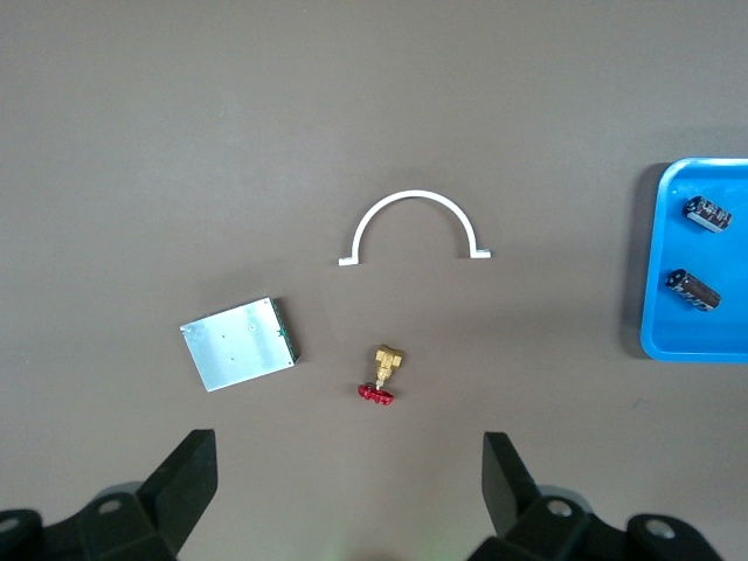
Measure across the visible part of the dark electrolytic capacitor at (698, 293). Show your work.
Real span ≈ 6.8 cm
Endpoints: (670, 273), (715, 306)
Span in pixels = √((715 − 670)² + (306 − 273)²) = 56 px
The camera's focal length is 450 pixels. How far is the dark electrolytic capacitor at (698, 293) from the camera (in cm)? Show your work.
Depth = focal length × real span / span in pixels = 450 × 6.8 / 56 = 54.6 cm
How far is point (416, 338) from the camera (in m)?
0.63
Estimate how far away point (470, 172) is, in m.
0.59
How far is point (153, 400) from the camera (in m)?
0.66
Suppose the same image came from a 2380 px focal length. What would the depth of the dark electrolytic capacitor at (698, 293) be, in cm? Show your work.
Depth = focal length × real span / span in pixels = 2380 × 6.8 / 56 = 289.0 cm
